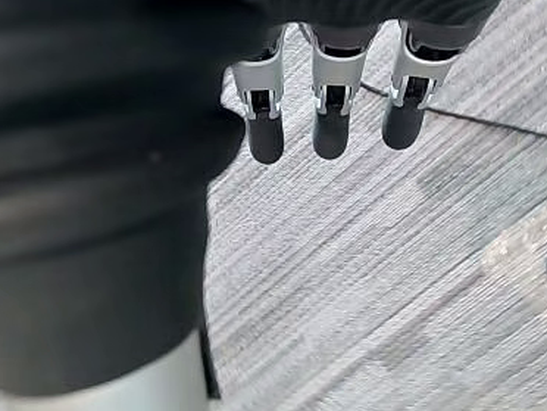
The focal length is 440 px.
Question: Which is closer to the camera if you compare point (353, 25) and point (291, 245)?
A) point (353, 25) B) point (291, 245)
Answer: A

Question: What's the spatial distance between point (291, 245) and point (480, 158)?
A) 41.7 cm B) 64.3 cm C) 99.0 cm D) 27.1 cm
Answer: D

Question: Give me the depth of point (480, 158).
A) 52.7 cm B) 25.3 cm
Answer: A

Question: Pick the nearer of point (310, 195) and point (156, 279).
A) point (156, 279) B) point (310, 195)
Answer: A

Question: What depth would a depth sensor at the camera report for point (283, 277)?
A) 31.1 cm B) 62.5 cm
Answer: B

